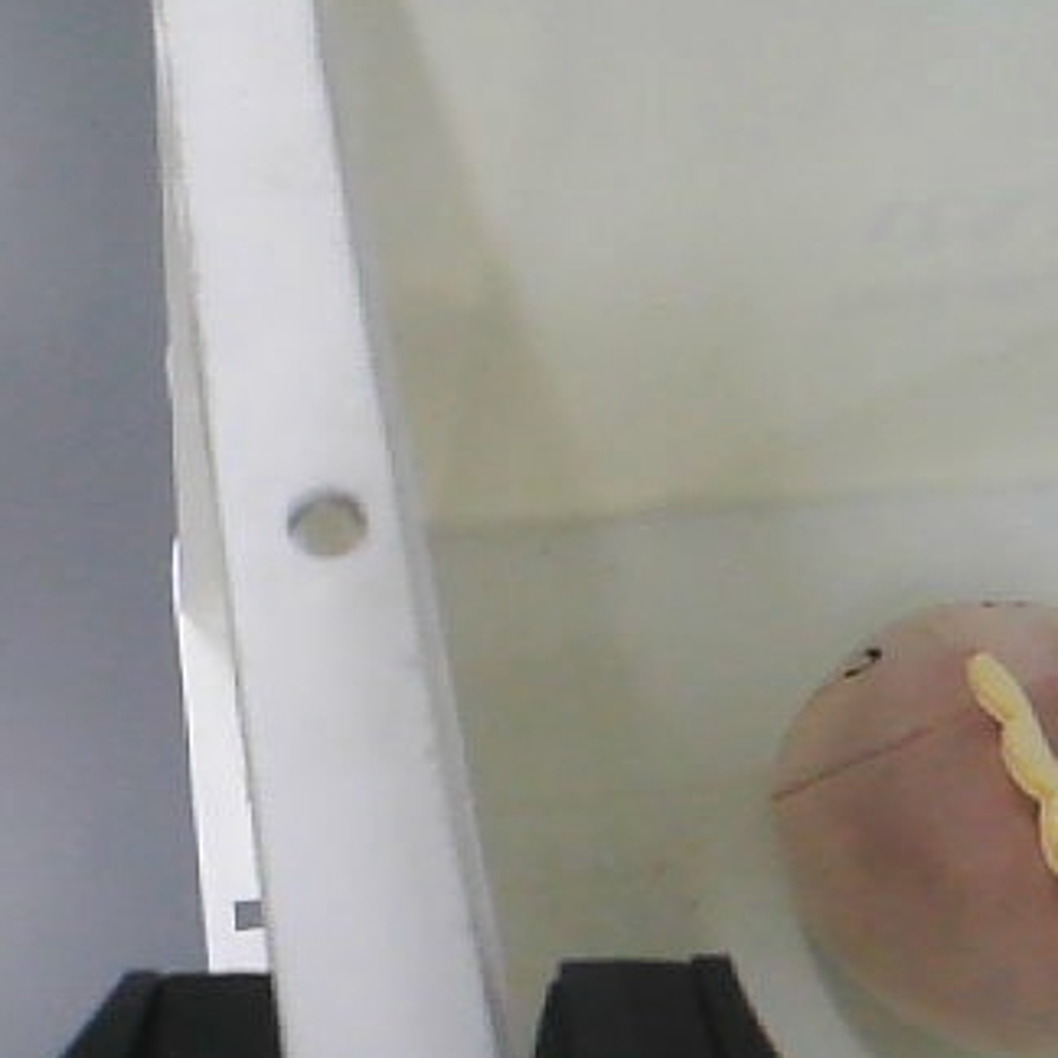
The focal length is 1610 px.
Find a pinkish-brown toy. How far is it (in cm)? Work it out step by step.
Position in the image: (1004, 817)
Endpoints: (1000, 605), (1000, 1046)
Apparent size = 1046 − 605 = 441 px
True size ≈ 8.0 cm
Distance = focal length × true size ÷ apparent size = 1610 × 8.0 ÷ 441 = 29.2 cm
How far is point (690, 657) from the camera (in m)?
0.363
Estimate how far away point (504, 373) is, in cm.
31.1
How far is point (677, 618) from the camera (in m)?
0.367
